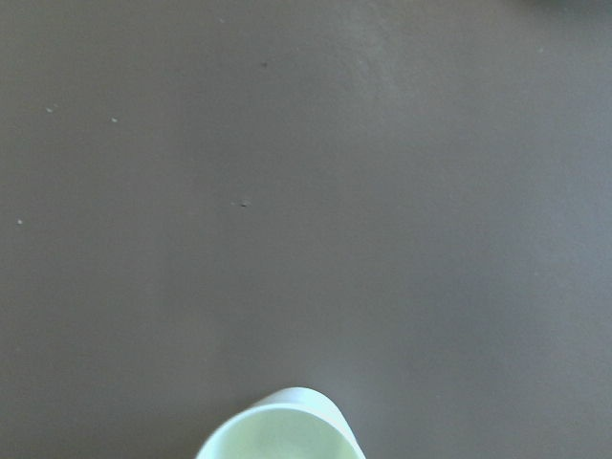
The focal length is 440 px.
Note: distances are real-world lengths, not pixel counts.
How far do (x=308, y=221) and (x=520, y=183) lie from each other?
131 millimetres

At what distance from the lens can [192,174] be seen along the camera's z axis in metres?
0.283

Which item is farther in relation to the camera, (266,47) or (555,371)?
(266,47)

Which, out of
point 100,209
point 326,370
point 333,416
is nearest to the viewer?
point 333,416

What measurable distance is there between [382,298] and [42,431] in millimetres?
221

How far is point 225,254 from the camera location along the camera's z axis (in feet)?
0.900

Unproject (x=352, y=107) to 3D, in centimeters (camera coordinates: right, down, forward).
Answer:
(2.9, -7.7, 28.1)

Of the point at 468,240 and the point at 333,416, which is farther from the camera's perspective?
the point at 468,240

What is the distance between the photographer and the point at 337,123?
0.280 m

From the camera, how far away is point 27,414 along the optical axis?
269 mm

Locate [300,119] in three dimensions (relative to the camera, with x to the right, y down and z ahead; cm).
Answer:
(-0.4, -7.0, 28.2)

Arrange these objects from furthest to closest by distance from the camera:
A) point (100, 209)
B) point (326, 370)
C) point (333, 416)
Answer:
point (100, 209)
point (326, 370)
point (333, 416)

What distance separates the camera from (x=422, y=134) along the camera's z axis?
0.907 ft

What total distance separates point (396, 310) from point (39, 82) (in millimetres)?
279

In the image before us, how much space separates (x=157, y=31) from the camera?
29.8 cm

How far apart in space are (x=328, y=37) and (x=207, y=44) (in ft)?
0.265

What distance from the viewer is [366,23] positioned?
28.9cm

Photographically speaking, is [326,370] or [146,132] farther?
[146,132]

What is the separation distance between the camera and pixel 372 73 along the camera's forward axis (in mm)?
284

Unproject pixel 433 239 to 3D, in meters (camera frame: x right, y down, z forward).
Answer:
(0.076, 0.007, 0.267)

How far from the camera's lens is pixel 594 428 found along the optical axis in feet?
0.812

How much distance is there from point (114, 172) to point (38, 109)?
7.1cm

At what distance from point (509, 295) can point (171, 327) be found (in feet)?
0.667
